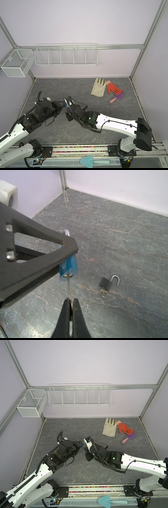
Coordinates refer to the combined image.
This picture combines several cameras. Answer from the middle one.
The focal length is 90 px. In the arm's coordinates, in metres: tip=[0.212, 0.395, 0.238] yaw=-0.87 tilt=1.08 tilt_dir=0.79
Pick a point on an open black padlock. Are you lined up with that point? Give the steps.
Open black padlock: at (106, 283)
Going straight down, the gripper lands at: (80, 314)
Gap right in the image ~ 0.086 m
Gap up in the image ~ 0.078 m
Image right, in the arm's axes = (cos(yaw), sin(yaw)) = (cos(-0.87), sin(-0.87)) = (0.645, -0.764)
Image up, in the arm's axes = (-sin(yaw), cos(yaw)) = (0.764, 0.645)
Move = gap right * image right + gap up * image up = 0.086 * (0.645, -0.764) + 0.078 * (0.764, 0.645) = (0.115, -0.015) m
Goal = tip + move = (0.212, 0.395) + (0.115, -0.015) = (0.327, 0.380) m
Distance to move = sqrt(0.115**2 + (-0.015)**2) = 0.116 m
Lined up (within 0.02 m)? 0.116 >= 0.02, so no
